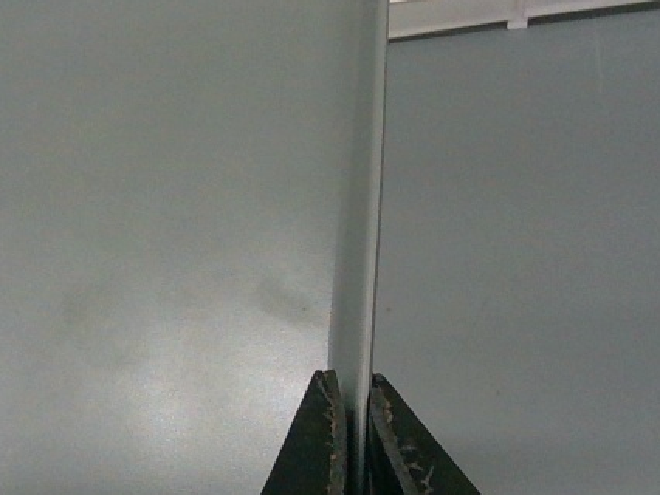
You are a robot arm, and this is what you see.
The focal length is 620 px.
Prompt: I need to know: is pixel column 50, row 51 nearer the camera than pixel column 275, row 157 is?
[A] Yes [B] No
Response: B

Prompt: Estimate how far from the lens pixel column 202, row 88 is.
[A] 147 mm [B] 69 mm [C] 33 mm
Response: A

Prompt: depth of pixel column 253, row 138 relative to pixel column 333, row 452, how much more
[A] 58 mm [B] 28 mm [C] 40 mm
Response: A

Prompt: How far is pixel column 121, row 375 from where the picture was taken?
[A] 116 mm [B] 74 mm
Response: A

Prompt: Length of the straight line joining pixel column 76, row 430 and pixel column 121, row 375?
[A] 52 mm [B] 105 mm [C] 13 mm [D] 26 mm
Response: C

Prompt: Camera-to-pixel column 76, row 430 range?
[A] 213 mm [B] 113 mm
Response: B

Prompt: Calculate the distance from pixel column 333, row 452 to pixel column 202, row 88.
[A] 99 mm [B] 47 mm [C] 22 mm
Response: A

